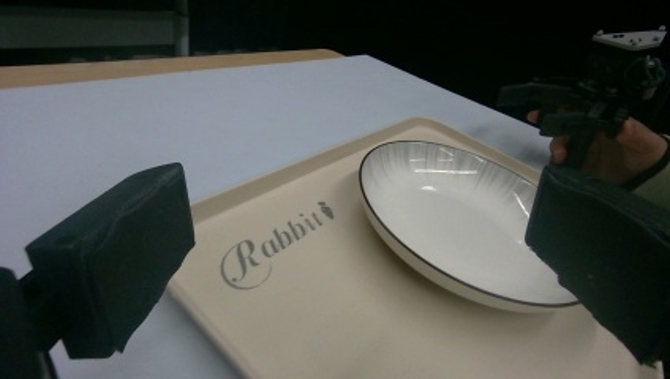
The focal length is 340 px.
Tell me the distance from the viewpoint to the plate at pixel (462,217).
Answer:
Approximately 30.2cm.
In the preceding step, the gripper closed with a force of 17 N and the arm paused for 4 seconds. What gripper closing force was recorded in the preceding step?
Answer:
The recorded gripper closing force was 17 N.
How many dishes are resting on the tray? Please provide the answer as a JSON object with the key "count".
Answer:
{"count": 1}
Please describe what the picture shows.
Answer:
The picture shows a white dish with a dark rim on a beige tray bearing printed lettering, set on a pale table, with dark gripper fingers at both sides and a hand holding a black device at the right.
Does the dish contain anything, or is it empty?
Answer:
The dish is empty.
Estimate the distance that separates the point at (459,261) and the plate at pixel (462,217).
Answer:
Approximately 6.1cm.
